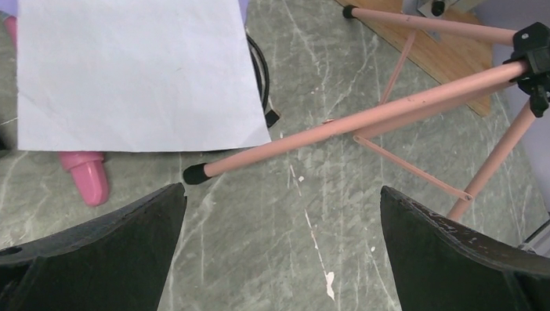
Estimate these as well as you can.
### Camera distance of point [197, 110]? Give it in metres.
0.337 metres

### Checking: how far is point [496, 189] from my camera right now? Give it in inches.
24.5 inches

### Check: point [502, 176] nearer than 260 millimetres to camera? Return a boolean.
false

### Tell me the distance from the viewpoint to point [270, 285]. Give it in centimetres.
37.4 centimetres

